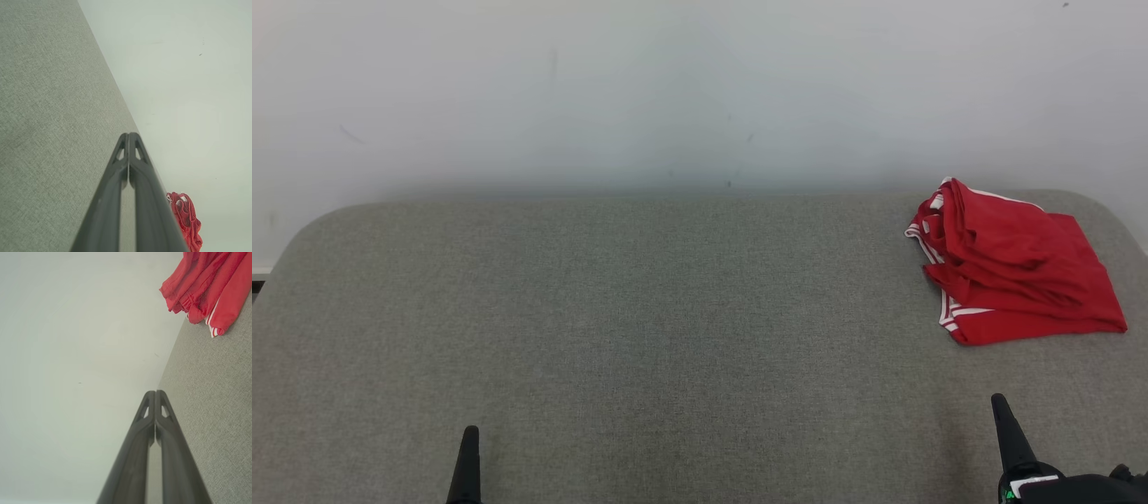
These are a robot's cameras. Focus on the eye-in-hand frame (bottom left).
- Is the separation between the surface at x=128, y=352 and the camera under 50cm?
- no
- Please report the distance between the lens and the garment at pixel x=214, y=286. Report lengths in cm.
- 23cm
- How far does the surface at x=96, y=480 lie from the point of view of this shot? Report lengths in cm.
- 91cm
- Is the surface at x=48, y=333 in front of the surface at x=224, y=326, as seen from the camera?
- no
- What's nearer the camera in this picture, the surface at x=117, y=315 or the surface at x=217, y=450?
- the surface at x=217, y=450
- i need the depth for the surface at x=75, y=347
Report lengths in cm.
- 64cm
